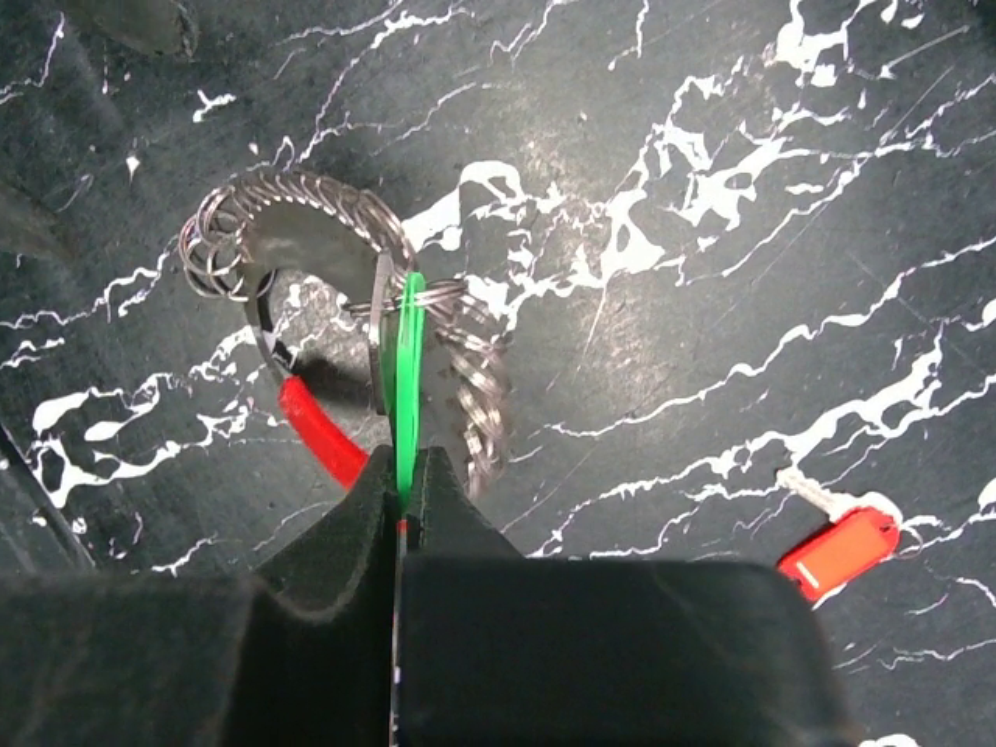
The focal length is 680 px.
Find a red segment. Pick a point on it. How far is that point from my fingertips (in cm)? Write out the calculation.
Where the fingertips would meet: pixel (410, 460), depth ~ 14.9 cm
Red segment: pixel (836, 556), depth ~ 25.7 cm
Ahead = object depth - fingertip depth = 25.7 - 14.9 = 10.8 cm
Right of the fingertips ~ 15.7 cm
Down from the fingertips ~ 5.0 cm
Straight-line distance = sqrt(ahead**2 + right**2 + down**2) = sqrt(10.8**2 + 15.7**2 + 5.0**2) = 19.7 cm
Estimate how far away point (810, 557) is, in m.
0.258
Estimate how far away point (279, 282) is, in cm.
23.9
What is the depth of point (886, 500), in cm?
25.4
